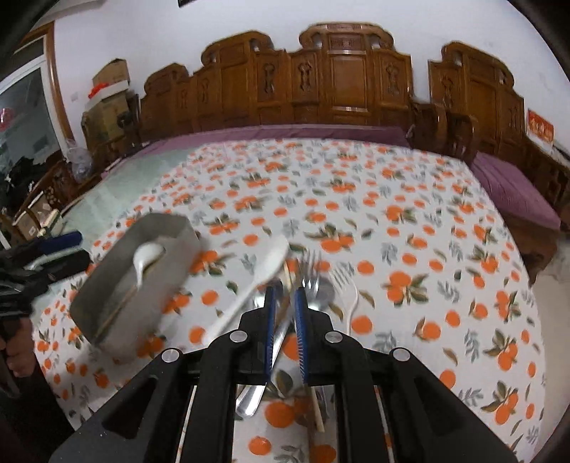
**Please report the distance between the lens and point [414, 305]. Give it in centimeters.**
20.0 cm.

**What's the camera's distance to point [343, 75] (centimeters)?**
89.9 cm.

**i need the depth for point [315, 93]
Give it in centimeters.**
100.9 cm.

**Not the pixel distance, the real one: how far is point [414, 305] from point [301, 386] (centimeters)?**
14.4 cm.

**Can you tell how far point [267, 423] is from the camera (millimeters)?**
139 mm.

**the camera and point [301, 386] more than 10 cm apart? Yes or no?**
Yes.

